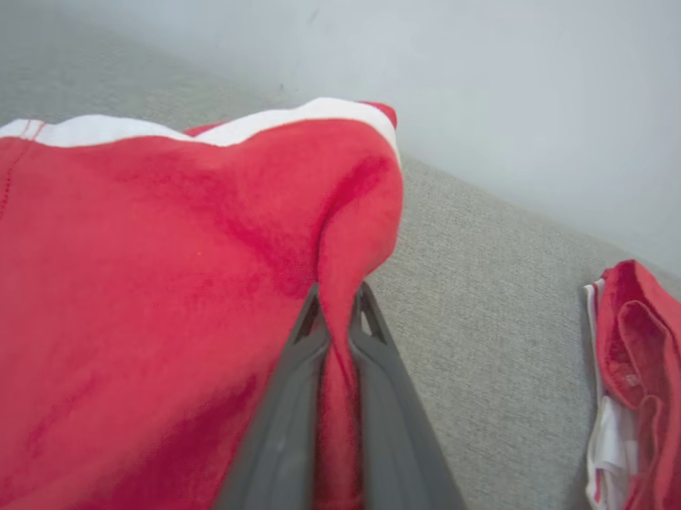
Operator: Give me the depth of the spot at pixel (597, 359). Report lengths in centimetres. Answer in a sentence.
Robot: The distance between the lens and the spot at pixel (597, 359) is 17.9 centimetres.
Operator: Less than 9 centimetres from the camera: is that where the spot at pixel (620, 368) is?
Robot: No.
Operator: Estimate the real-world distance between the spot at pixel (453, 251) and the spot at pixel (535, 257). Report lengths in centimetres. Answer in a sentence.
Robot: The straight-line distance between the spot at pixel (453, 251) and the spot at pixel (535, 257) is 6.4 centimetres.
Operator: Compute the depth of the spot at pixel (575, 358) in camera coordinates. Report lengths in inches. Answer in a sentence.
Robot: Seen from the camera, the spot at pixel (575, 358) lies at a depth of 7.4 inches.
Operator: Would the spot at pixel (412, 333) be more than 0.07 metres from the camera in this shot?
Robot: Yes.
